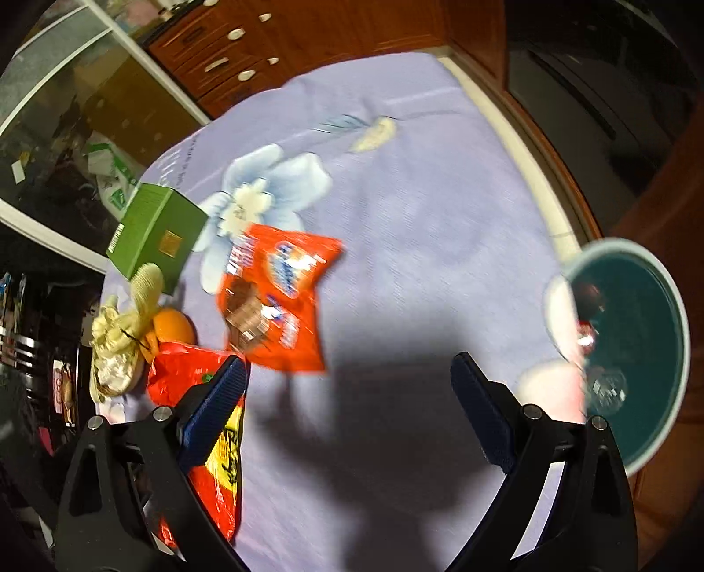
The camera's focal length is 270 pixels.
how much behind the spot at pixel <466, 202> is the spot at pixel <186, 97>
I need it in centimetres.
Around 74.9 centimetres
